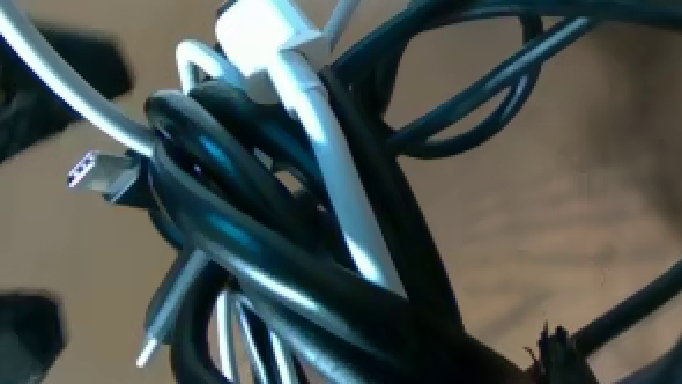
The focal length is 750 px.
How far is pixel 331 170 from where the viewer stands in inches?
4.13

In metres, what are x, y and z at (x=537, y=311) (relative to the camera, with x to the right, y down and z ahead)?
(0.066, 0.040, 0.246)

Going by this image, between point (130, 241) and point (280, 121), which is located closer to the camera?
point (280, 121)

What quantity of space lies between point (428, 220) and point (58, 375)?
73.4 cm

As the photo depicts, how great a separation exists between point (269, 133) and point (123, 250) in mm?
902

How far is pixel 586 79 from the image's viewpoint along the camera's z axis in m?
0.226

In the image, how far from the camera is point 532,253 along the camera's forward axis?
9.87 inches

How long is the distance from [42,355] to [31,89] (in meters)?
0.076

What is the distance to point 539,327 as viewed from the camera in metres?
0.244

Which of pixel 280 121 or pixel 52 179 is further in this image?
pixel 52 179

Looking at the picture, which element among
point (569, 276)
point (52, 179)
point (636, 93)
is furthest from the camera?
point (52, 179)

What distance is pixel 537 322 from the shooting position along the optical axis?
0.246 m

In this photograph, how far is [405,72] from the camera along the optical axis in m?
0.359

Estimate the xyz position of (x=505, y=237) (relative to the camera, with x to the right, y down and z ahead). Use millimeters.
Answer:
(60, 16, 268)

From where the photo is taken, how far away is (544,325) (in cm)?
24.2

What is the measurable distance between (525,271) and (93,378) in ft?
2.623

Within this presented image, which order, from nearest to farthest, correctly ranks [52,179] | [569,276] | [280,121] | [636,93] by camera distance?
[280,121] < [636,93] < [569,276] < [52,179]

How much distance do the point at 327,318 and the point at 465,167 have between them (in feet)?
0.730

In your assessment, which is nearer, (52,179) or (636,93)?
(636,93)

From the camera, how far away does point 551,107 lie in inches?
9.59

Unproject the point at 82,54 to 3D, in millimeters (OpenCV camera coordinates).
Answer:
(-58, -32, 180)

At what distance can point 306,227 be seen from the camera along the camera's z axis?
0.105 m
